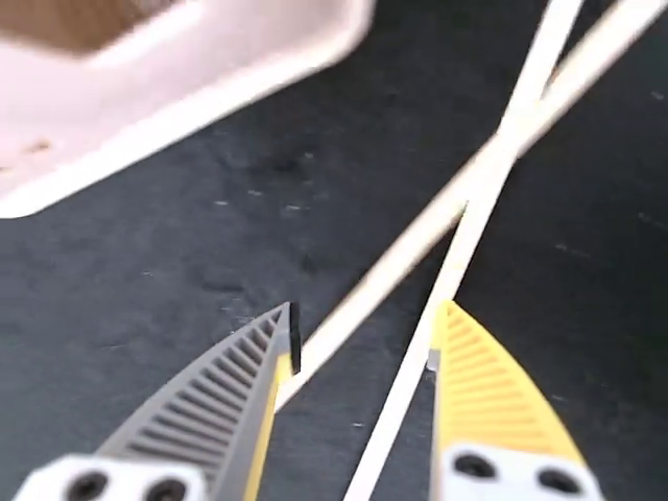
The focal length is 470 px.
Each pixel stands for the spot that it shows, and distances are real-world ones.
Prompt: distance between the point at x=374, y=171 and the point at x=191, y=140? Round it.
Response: 5 cm.

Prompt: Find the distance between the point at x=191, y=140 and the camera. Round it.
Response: 14 cm.

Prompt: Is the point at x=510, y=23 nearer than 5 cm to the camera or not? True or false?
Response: False.

